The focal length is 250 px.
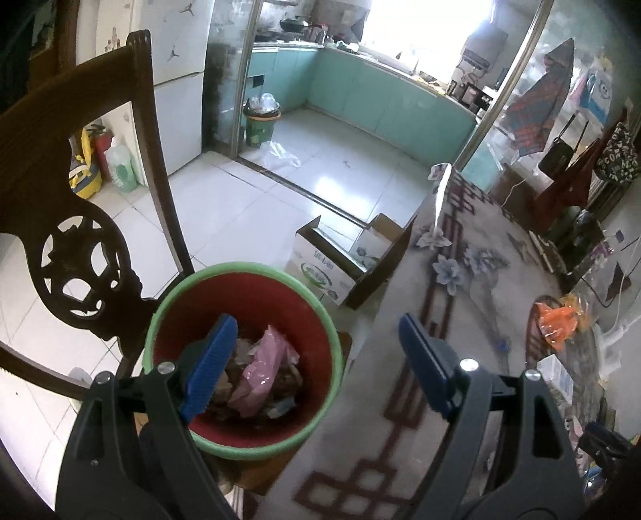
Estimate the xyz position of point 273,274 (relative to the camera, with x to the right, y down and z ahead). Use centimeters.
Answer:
(-6.1, 3.1, 32.6)

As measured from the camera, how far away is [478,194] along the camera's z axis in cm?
51.8

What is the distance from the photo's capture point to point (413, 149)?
7.462 feet

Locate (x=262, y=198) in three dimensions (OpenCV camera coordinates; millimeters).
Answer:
(-329, -307, 1374)

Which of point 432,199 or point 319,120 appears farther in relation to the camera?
point 319,120

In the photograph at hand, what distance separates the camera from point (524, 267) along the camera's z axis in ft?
1.310

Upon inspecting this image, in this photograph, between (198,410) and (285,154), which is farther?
(285,154)

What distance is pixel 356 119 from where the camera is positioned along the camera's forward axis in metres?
2.320

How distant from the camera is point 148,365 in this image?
0.699ft

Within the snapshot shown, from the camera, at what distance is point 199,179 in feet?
4.394

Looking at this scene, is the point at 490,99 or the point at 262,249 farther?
the point at 490,99

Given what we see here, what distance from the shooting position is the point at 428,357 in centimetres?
8.0

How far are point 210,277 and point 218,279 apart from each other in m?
0.012

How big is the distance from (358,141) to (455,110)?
1.025m

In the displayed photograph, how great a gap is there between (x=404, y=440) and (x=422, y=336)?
0.162 metres

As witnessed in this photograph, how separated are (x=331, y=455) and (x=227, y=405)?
0.770ft

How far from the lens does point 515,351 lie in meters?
0.258

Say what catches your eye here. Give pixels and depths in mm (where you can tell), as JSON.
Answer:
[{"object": "chair", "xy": [80, 224]}, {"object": "pink wrapper", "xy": [260, 372], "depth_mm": 345}, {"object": "bin", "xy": [320, 316], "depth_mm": 308}]
